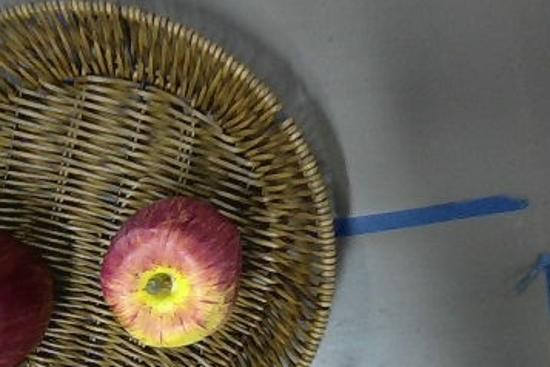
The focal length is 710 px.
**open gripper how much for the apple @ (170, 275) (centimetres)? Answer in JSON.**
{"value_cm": 6.1}

